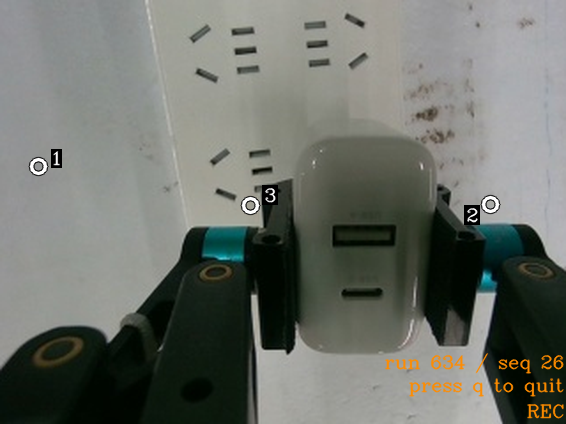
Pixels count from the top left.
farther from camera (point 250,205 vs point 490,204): Point 490,204
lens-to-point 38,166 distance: 166 mm
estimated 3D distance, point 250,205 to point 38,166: 93 mm
